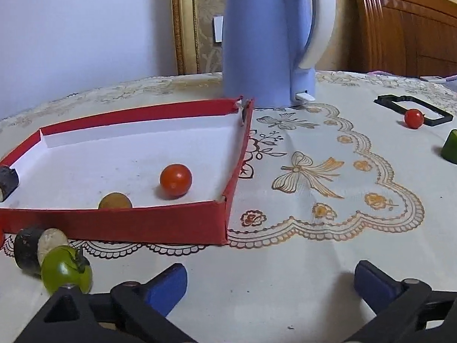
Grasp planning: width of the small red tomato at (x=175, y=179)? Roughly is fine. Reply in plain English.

Something like 26 mm.

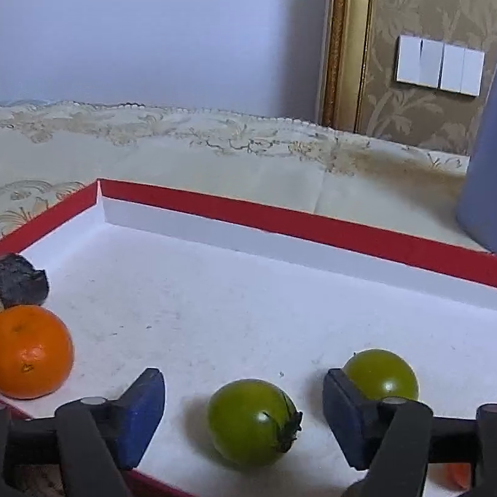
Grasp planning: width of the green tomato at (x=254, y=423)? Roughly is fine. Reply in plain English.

Something like 32 mm.

